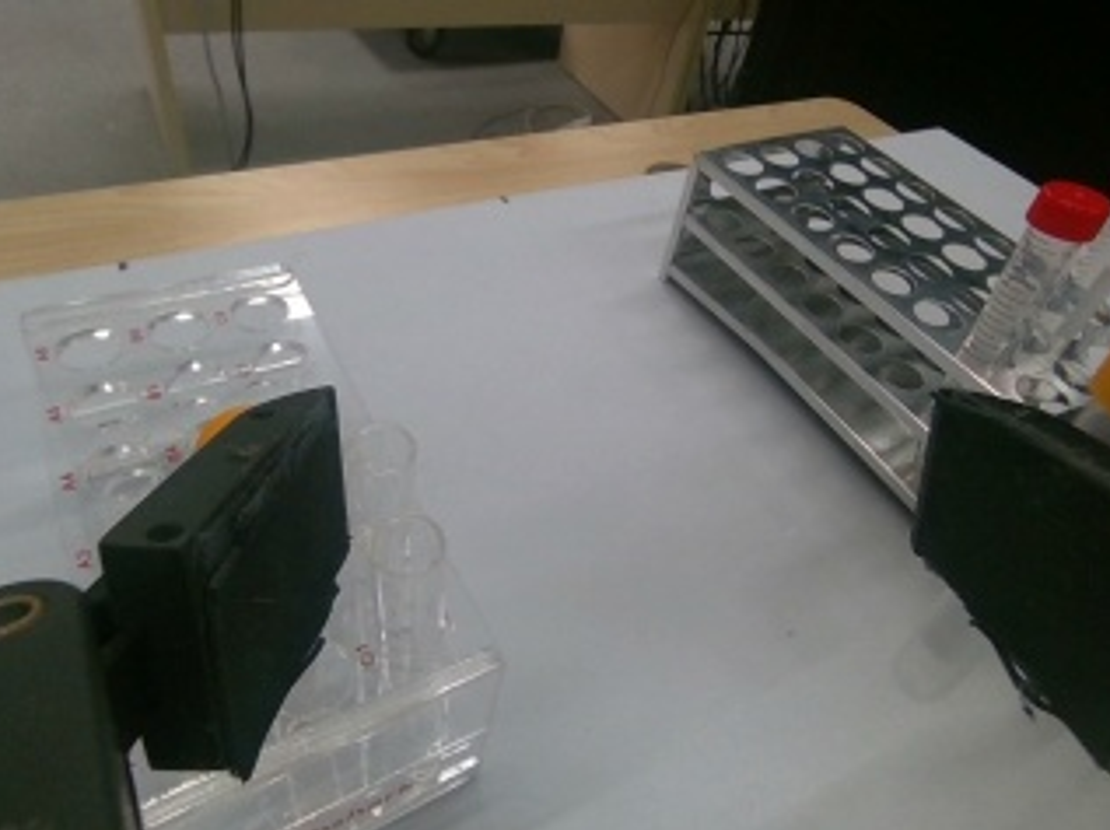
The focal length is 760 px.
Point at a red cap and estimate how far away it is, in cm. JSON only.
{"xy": [1069, 204], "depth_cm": 23.1}
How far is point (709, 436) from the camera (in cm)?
33.0
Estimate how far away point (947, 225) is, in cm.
33.7
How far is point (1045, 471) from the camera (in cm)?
7.8
